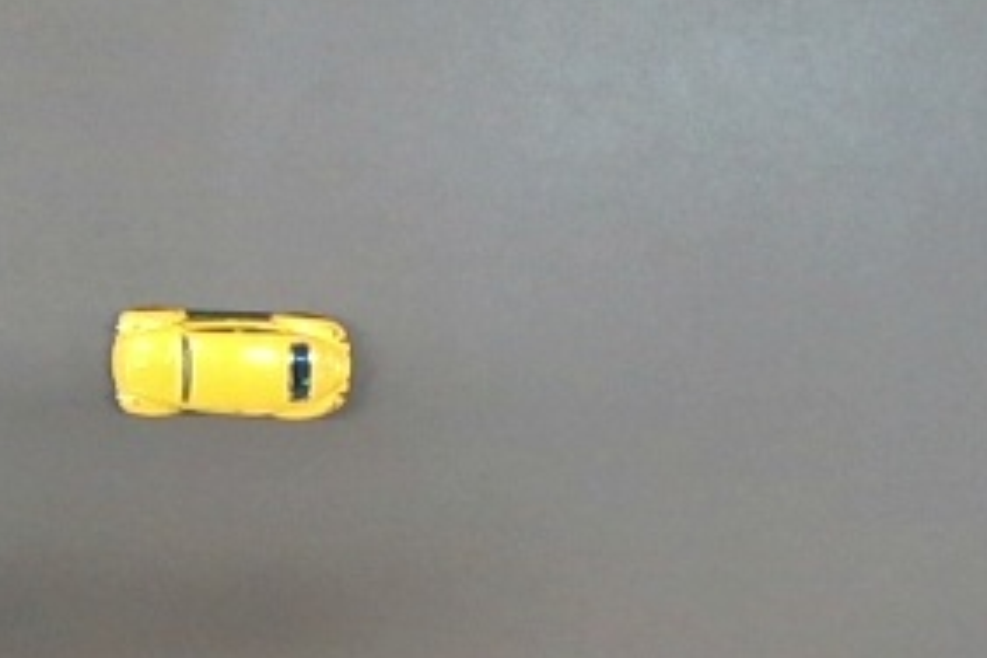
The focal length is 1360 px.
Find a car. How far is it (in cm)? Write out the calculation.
Pixel: (232, 365)
Edges: (109, 362), (351, 368)
Size in pixels = √((351 − 109)² + (368 − 362)²) = 242 px
Actual size ≈ 10.4 cm
Depth = focal length × actual size / size in pixels = 1360 × 10.4 / 242 = 58.4 cm
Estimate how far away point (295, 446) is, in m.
0.62
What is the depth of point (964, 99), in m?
0.59
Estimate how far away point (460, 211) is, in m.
0.60
